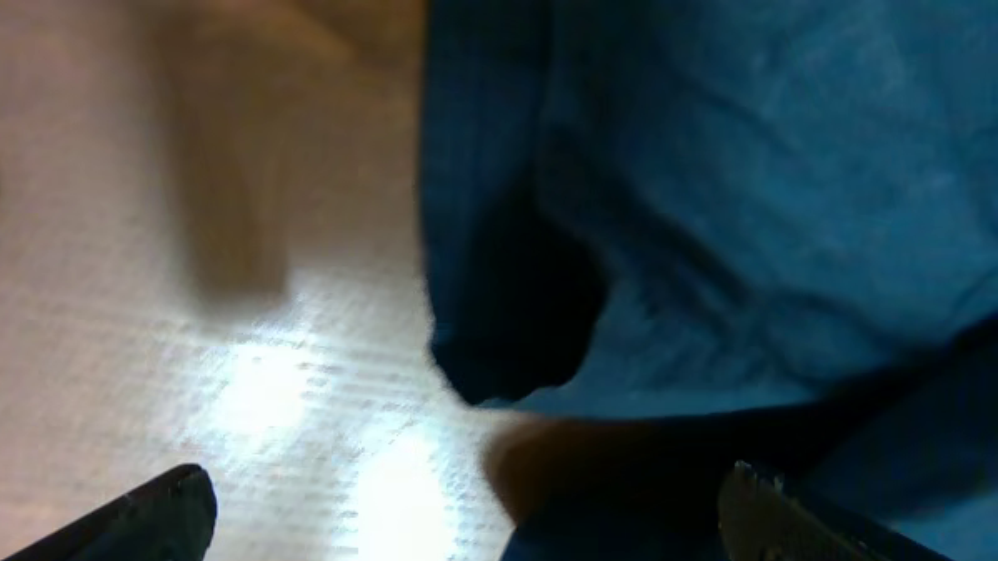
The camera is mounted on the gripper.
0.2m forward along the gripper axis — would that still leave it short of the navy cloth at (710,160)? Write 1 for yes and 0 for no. 0
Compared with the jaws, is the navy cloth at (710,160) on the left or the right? Right, as far as I can tell.
